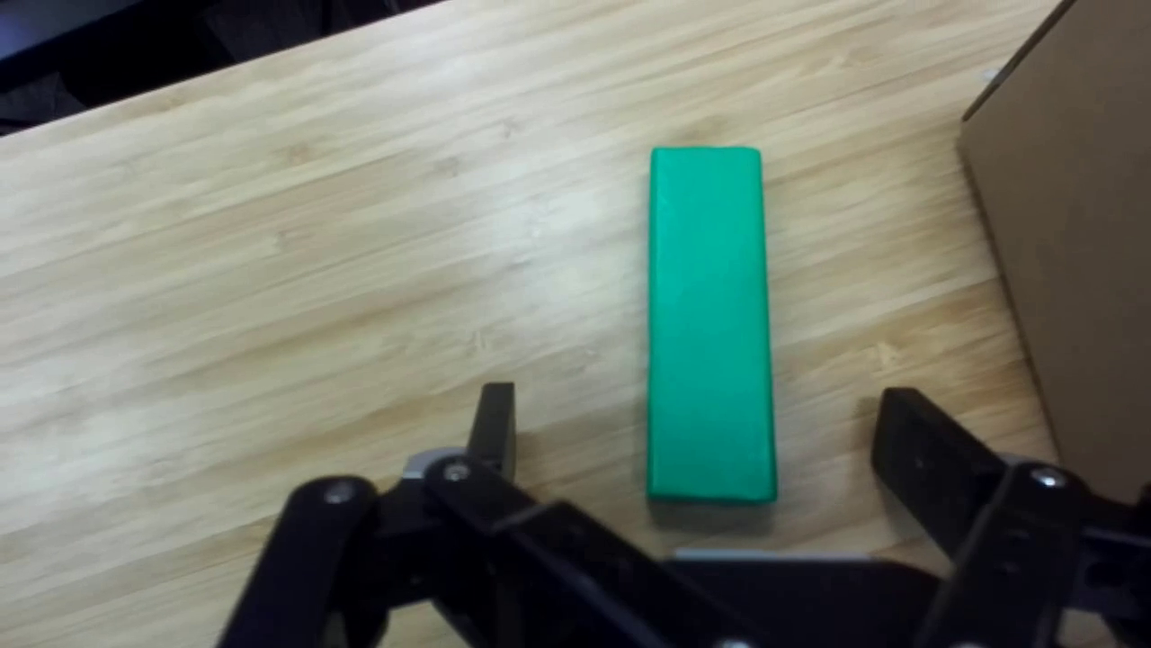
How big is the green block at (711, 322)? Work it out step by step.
True span ≈ 8.9 cm
Endpoints: (711, 147), (711, 501)
Span in the image = 501 - 147 = 354 px
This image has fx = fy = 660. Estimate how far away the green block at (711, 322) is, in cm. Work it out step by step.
Depth = focal length × true span / span in the image = 660 × 8.9 / 354 = 16.6 cm
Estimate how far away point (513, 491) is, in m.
0.109
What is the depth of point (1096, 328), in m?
0.138
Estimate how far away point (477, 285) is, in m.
0.184
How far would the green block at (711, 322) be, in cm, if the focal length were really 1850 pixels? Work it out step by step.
Depth = focal length × true span / span in the image = 1850 × 8.9 / 354 = 46.5 cm
